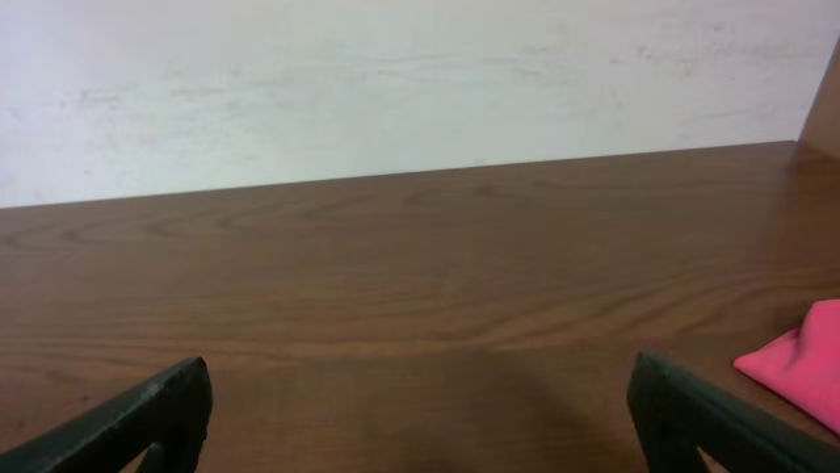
As far as I can tell, the cloth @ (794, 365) is 10.3in from the camera.
The lateral offset of the cloth from the gripper fingertips is 9.2in to the right.
